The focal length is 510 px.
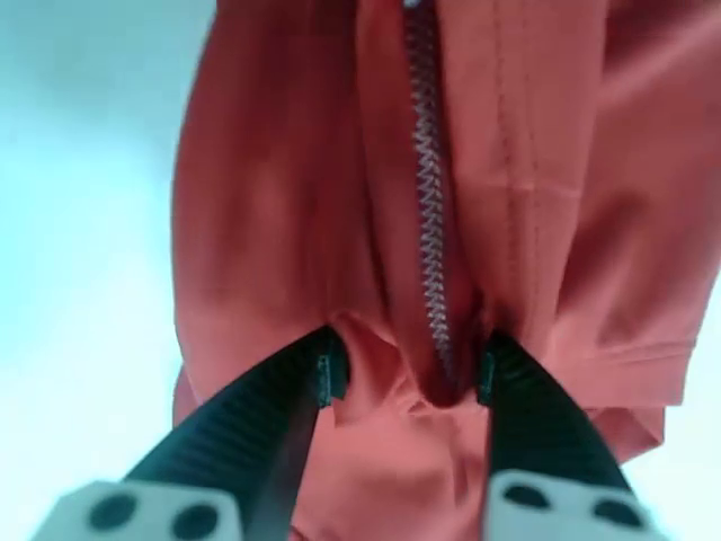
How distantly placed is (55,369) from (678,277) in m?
0.186

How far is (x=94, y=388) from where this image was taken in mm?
163

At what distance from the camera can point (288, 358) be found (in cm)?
11.5

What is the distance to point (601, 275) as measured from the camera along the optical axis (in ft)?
0.464

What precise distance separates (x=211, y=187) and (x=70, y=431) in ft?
0.330

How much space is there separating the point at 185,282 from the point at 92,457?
80 mm

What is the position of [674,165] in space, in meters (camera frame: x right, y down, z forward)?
(0.080, -0.028, 0.135)

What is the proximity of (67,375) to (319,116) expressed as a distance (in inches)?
4.47

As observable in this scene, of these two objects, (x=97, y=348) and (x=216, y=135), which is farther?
(x=97, y=348)

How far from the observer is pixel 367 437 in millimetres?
171

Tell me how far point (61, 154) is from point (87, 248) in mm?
26

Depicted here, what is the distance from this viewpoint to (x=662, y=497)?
0.698 ft

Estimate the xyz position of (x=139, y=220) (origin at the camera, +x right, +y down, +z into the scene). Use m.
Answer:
(-0.065, -0.014, 0.143)

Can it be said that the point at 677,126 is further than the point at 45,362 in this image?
No

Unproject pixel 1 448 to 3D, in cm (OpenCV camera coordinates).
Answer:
(-12.3, 5.9, 16.9)

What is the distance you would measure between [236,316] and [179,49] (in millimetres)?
71

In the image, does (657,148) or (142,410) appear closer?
(657,148)

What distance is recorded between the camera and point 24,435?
0.168 m

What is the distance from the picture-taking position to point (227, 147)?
0.432 ft

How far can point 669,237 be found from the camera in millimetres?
139

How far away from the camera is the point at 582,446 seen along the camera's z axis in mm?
87
